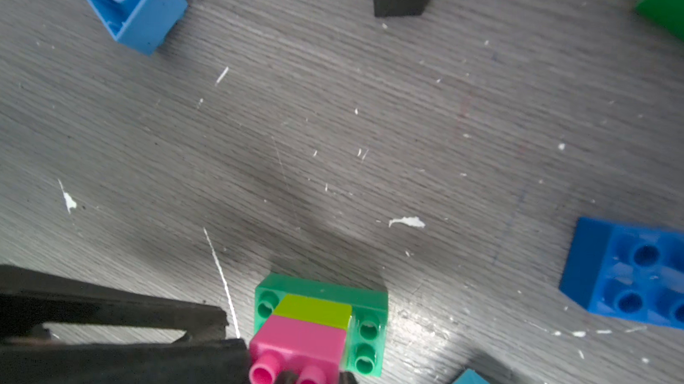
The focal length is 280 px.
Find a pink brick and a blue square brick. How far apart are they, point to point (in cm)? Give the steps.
Pink brick: pixel (301, 346), depth: about 9.7 cm
Blue square brick: pixel (639, 274), depth: about 9.9 cm
Offset across the image: about 12.0 cm
Depth offset = 9.9 - 9.7 = 0.2 cm
Total distance = sqrt(offset across the image^2 + depth offset^2) = sqrt(12.0^2 + 0.2^2) = 12.0 cm
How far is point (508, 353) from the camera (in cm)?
13.2
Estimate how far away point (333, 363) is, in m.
0.09
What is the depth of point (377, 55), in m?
0.12
